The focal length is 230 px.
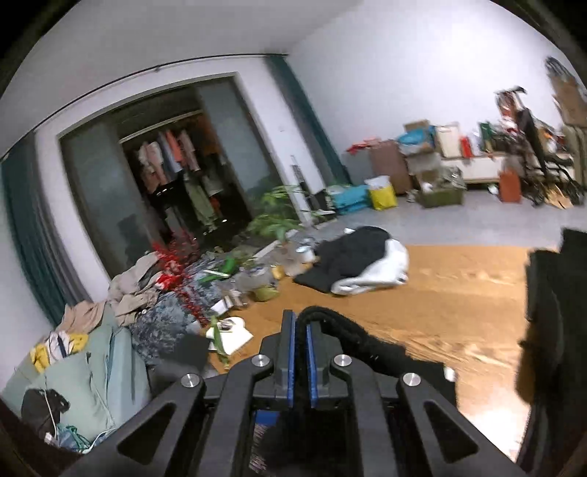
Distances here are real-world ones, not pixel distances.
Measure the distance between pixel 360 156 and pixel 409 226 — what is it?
136.9cm

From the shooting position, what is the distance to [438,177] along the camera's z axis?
1.83 meters

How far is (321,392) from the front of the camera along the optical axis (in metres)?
0.07

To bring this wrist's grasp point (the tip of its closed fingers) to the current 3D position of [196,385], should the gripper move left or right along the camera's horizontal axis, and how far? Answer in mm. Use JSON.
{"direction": "left", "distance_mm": 35}

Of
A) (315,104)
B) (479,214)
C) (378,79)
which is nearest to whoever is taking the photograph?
(479,214)

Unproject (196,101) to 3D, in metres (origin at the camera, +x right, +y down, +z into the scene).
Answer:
(-1.177, -1.870, 2.091)

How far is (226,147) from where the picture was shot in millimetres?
2390

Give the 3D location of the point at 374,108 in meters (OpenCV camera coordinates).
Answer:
(0.973, -1.754, 2.172)

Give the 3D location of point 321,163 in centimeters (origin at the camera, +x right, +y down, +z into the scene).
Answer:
(39.0, -125.9, 293.8)

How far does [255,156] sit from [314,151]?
0.84 meters

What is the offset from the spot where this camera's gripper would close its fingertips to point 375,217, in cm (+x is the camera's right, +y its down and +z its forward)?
(89.0, -43.5, 217.7)

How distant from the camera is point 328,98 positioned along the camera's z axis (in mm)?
2469

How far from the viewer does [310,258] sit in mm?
996

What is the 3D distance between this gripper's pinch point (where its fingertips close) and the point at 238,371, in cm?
6.0

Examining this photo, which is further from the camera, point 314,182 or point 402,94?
point 314,182

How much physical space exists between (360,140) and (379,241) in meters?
2.37

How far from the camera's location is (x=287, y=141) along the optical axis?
8.762ft

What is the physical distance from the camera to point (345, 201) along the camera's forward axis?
108.61 inches

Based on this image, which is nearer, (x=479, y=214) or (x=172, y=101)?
(x=479, y=214)

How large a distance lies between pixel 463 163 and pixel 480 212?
2.127ft

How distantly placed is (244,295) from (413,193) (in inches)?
86.91

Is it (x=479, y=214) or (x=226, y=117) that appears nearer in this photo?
(x=479, y=214)

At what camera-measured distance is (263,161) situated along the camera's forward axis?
2.63 meters

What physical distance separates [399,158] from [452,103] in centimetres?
96.1

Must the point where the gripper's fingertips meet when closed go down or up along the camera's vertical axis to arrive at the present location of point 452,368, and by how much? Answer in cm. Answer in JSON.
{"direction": "down", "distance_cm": 17.0}

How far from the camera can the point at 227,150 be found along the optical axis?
2393mm

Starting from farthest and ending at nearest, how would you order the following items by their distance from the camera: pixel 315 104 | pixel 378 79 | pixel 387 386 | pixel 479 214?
pixel 315 104 → pixel 378 79 → pixel 479 214 → pixel 387 386
